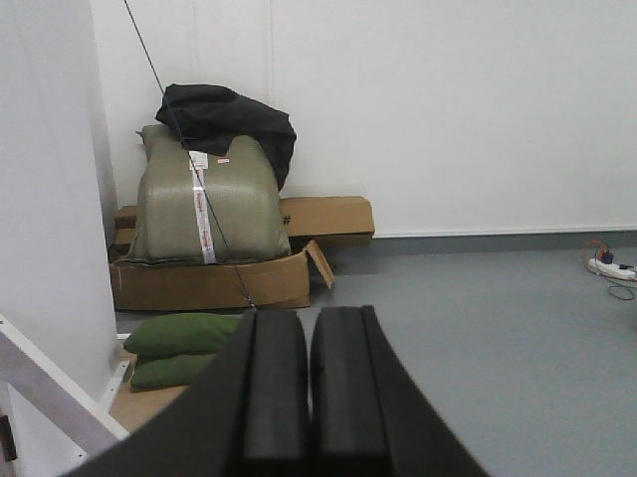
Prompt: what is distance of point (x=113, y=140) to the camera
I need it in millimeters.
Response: 2304 mm.

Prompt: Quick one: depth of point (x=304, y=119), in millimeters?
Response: 2351 mm.

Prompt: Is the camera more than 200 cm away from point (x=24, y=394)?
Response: No.

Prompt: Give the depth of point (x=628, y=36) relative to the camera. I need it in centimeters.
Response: 232.8 cm.

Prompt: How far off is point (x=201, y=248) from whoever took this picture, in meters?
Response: 1.863 m.

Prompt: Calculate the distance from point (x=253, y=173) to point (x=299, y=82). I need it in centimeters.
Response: 57.8 cm.

